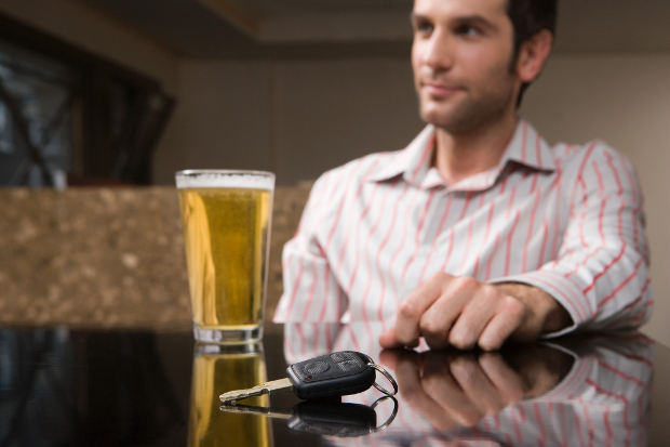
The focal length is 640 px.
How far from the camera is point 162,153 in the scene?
6.75 metres

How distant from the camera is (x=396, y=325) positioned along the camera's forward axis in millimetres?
577

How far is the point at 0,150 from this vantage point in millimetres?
4504

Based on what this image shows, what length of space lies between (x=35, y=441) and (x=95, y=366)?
22cm

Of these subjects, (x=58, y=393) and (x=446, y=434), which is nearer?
(x=446, y=434)

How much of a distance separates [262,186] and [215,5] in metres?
4.84

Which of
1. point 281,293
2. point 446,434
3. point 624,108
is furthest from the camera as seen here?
point 624,108

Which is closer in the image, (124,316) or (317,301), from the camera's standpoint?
(317,301)

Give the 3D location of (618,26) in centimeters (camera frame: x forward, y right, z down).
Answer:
(589, 260, -180)

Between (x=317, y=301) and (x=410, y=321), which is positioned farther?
(x=317, y=301)

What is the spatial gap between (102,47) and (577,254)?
5.24 m

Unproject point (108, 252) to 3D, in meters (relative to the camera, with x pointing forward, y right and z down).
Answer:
(2.03, -0.71, 0.09)

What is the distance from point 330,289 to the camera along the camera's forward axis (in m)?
1.25

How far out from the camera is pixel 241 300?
0.59m

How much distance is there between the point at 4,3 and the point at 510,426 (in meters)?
4.76

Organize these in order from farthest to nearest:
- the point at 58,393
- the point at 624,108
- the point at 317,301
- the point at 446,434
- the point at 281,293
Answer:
the point at 624,108, the point at 281,293, the point at 317,301, the point at 58,393, the point at 446,434

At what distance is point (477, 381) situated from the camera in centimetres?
44

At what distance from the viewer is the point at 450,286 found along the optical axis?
59cm

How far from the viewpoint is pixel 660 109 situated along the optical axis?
6.73 m

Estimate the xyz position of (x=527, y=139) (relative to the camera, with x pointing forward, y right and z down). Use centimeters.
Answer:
(119, 36, -16)

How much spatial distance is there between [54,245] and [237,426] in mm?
1920

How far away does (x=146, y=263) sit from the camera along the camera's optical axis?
2.02 m

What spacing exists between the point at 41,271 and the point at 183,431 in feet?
6.35
